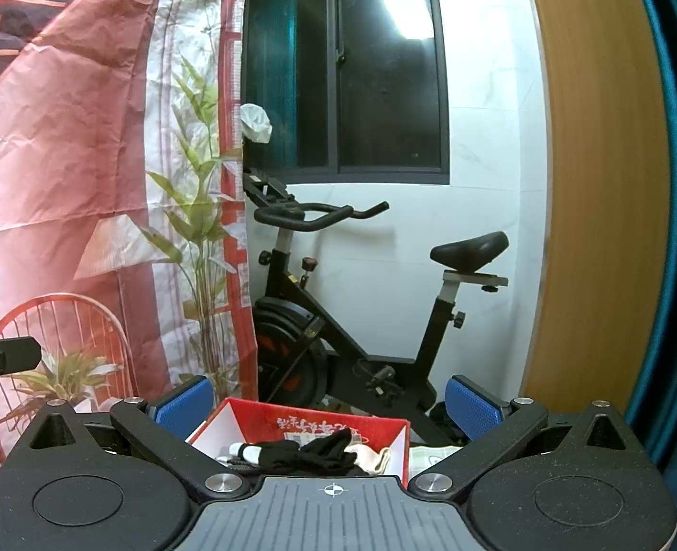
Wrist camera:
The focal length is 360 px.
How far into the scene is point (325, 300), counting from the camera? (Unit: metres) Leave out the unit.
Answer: 1.52
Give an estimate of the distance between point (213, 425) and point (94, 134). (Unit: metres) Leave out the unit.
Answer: 0.64
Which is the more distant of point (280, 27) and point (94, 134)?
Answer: point (280, 27)
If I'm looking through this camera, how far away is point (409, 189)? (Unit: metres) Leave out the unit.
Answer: 1.32
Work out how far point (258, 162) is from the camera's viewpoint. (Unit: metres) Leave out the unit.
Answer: 1.62
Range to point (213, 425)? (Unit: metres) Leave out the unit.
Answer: 0.50
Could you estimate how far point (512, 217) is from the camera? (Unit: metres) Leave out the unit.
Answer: 1.19
